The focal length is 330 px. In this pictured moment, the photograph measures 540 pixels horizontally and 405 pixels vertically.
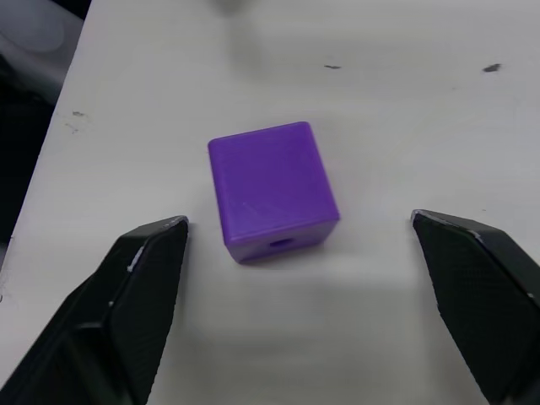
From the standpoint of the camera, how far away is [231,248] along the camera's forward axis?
8.2 centimetres

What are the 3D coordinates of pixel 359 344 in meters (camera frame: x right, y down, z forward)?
(0.025, 0.040, 0.090)

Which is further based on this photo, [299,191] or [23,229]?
[23,229]

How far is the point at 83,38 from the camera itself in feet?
0.436

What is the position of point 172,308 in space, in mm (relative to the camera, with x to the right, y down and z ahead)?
(-25, 28, 84)

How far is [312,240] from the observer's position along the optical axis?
0.301 feet

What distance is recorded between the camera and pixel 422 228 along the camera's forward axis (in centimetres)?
9.5

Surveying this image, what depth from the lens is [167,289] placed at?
0.081 metres

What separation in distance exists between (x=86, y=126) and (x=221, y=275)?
0.074m

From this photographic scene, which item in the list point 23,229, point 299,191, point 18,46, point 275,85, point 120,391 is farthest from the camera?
point 18,46

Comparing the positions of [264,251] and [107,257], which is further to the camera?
[264,251]

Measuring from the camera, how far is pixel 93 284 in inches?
2.41

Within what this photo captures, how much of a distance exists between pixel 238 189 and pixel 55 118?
0.275 feet

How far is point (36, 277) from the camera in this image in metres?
0.098

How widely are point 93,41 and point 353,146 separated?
4.43 inches

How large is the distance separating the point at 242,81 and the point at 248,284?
2.96 inches

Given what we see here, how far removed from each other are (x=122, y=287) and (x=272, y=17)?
124mm

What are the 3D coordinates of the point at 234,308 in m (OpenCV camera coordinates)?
(-0.010, 0.031, 0.094)

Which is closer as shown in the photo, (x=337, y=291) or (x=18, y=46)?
(x=337, y=291)

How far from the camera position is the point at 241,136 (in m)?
0.088

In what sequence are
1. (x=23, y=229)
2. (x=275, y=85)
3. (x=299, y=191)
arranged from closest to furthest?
(x=299, y=191) < (x=23, y=229) < (x=275, y=85)

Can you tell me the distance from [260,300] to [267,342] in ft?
0.038

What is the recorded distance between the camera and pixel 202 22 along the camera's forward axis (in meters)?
0.135
